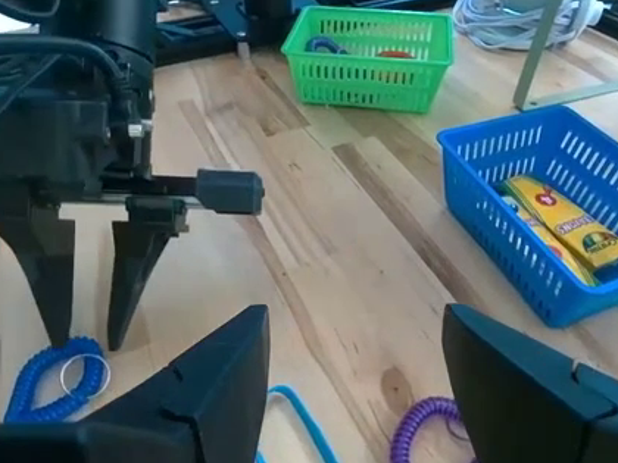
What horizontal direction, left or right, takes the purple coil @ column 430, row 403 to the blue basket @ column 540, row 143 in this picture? right
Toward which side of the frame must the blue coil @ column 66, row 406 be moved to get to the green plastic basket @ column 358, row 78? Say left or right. right
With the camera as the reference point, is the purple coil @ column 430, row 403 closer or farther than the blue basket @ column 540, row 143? closer
